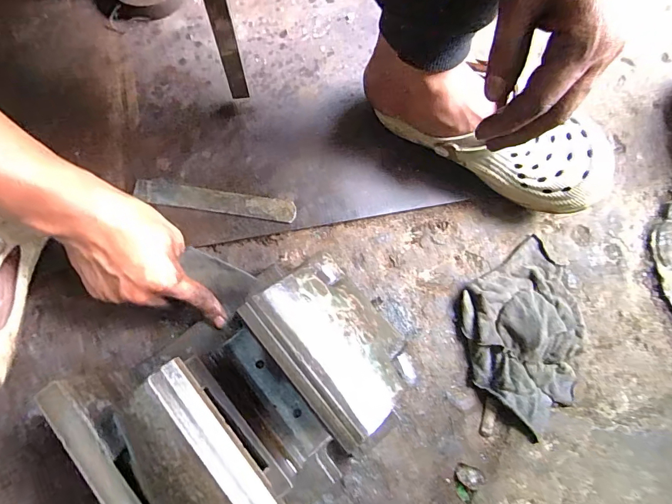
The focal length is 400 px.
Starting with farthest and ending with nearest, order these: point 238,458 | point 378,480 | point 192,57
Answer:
point 192,57 → point 378,480 → point 238,458

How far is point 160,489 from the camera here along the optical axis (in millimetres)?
226

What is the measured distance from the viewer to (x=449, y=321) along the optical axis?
1.340 feet

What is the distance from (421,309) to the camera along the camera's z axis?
0.414m

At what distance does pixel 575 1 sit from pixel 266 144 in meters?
0.323

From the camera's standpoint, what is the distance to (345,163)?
1.482ft

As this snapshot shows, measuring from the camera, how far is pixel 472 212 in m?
0.441

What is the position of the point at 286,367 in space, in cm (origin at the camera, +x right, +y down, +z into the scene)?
(-2.8, 6.6, 23.0)

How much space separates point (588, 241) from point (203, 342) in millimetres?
417

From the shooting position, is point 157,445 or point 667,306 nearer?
point 157,445

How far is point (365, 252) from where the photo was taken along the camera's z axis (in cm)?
42.7

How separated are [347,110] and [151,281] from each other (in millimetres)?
286

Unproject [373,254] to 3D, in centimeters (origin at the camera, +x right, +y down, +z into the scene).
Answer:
(4.0, 0.2, 42.7)

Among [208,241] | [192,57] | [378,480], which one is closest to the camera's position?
[378,480]

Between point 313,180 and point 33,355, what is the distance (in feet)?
1.066

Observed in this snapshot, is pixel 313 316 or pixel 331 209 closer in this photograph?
pixel 313 316

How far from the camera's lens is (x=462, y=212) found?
439 millimetres

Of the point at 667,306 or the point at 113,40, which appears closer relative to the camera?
the point at 667,306

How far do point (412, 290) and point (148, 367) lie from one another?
263mm

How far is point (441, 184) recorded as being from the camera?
0.440 meters

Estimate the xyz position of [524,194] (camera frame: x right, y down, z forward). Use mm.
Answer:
(187, -57, 391)

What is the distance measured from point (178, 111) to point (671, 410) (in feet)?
1.974

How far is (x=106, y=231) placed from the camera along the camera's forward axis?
1.020 feet
